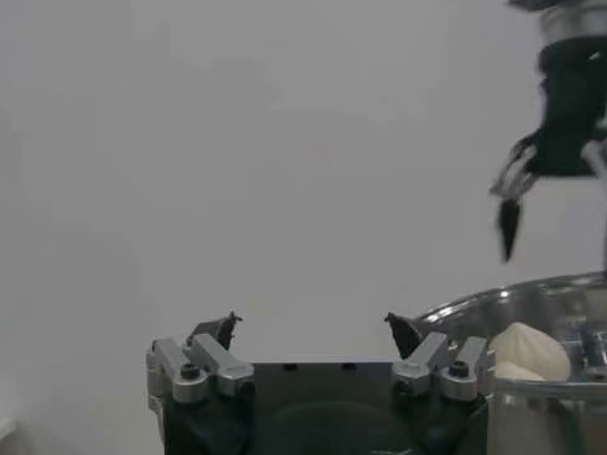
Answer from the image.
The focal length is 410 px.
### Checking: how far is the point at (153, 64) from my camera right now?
Around 65.8 cm.

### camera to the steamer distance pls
About 43.1 cm from the camera.

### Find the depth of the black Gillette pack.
I don't see any black Gillette pack in this image.

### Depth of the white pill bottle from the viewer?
I can't tell, because I don't see any white pill bottle.

